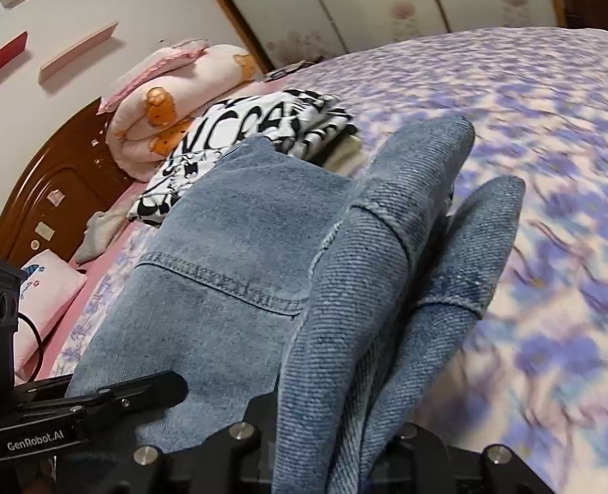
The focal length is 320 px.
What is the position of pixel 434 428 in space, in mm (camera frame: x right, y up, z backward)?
(98, -133, -192)

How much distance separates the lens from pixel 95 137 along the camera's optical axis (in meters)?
1.19

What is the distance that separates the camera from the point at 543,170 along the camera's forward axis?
29.4 cm

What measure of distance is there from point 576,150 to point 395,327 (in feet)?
1.38

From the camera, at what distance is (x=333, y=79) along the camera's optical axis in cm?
104.3

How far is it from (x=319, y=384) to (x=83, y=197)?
59.24 inches

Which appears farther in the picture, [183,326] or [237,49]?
[237,49]

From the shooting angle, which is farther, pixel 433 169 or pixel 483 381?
pixel 483 381

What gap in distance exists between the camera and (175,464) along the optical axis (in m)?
0.07

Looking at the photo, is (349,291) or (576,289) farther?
(576,289)

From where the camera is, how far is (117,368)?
16.5 centimetres

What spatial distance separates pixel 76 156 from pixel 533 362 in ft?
5.30

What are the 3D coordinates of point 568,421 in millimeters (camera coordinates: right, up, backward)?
(191, -118, -140)

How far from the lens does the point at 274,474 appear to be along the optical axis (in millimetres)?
62

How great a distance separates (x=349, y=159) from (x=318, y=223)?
339 mm

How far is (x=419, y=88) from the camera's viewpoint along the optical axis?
645mm

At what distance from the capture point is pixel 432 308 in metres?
0.09
